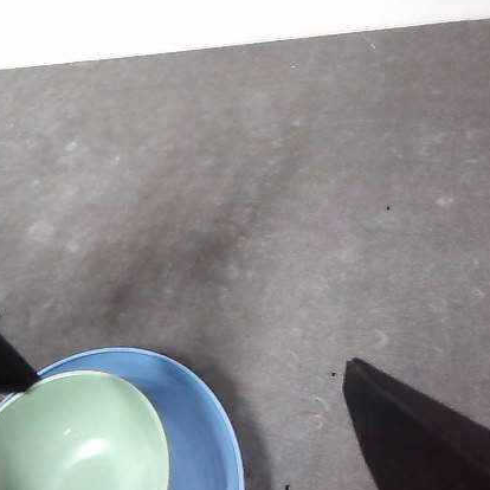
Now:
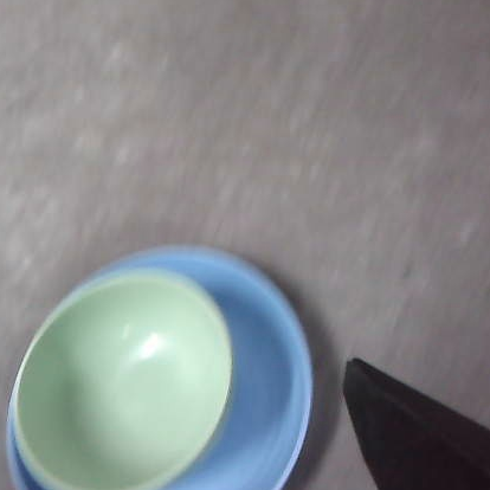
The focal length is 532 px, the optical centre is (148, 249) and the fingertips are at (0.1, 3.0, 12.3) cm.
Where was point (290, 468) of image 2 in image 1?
out of view
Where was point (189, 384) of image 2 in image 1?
[129, 489]
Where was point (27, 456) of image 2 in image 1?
out of view
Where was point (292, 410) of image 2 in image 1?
out of view
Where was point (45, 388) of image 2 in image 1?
out of view
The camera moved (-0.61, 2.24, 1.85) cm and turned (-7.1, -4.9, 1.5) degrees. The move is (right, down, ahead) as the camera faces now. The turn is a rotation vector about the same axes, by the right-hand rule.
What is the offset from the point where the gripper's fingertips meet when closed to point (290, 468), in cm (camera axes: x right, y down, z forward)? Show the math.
Match in image 1: out of view, so can't triangulate
Depth by eye ~ 27.5 cm
Right of the camera = (x - centre x) * depth / focal length = (290 - 148) * 27.5 / 532 = 7.3 cm
Down from the camera = (y - centre y) * depth / focal length = (468 - 249) * 27.5 / 532 = 11.3 cm
From the fingertips = (right, down, depth) - fingertips = (7.3, 11.3, 27.5) - (0.1, 3.0, 12.3) = (7.2, 8.3, 15.2) cm
Is that point where the fingertips would close? no
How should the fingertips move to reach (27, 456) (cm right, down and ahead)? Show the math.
Match in image 1: out of view, so can't triangulate
Depth by eye ~ 29.7 cm
Right of the camera = (x - centre x) * depth / focal length = (27 - 148) * 29.7 / 532 = -6.8 cm
Down from the camera = (y - centre y) * depth / focal length = (456 - 249) * 29.7 / 532 = 11.6 cm
From the fingertips = (right, down, depth) - fingertips = (-6.8, 11.6, 29.7) - (0.1, 3.0, 12.3) = (-6.9, 8.6, 17.4) cm
Is that point where the fingertips would close? no
